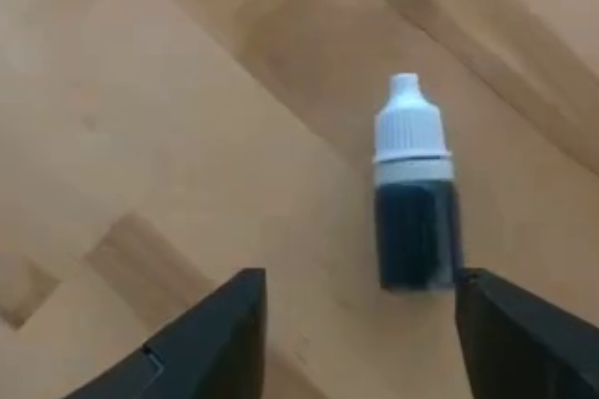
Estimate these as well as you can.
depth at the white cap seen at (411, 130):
5 inches
